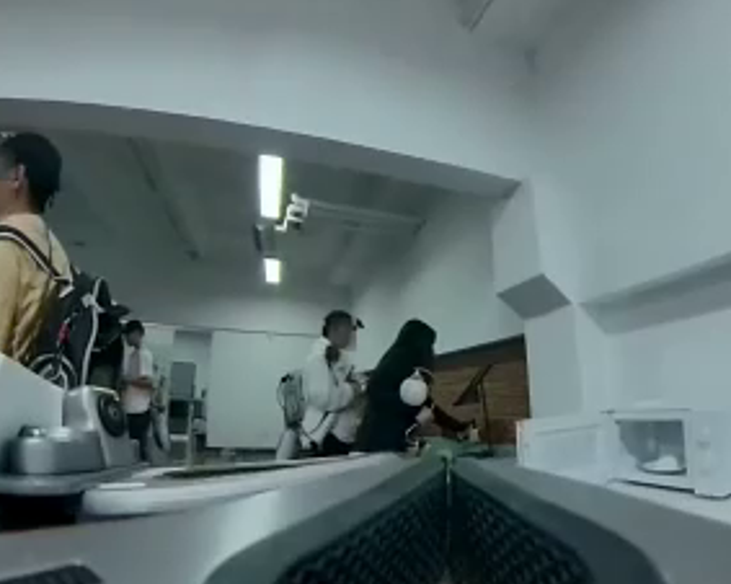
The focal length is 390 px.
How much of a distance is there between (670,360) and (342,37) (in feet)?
7.060

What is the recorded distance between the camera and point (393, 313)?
4.736 m

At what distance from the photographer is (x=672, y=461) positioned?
3.047 feet

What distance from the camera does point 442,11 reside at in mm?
2005

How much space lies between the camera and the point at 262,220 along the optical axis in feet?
14.199

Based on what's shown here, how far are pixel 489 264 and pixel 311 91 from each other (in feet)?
5.287

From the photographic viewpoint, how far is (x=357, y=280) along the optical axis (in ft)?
21.362

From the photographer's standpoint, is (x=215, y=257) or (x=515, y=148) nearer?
(x=515, y=148)

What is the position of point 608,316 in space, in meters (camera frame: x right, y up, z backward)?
(1.129, -0.128, -1.591)

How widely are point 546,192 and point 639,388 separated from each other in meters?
1.039

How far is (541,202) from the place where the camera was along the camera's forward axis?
171.6cm

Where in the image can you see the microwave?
(662, 450)

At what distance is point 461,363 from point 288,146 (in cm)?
225.0

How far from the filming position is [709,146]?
0.937 metres

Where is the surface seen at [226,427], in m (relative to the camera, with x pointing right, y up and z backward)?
(-2.216, -2.094, -6.022)

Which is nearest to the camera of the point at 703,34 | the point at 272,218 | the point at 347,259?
the point at 703,34

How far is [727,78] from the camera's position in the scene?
0.839 meters

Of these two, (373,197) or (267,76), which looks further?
(373,197)
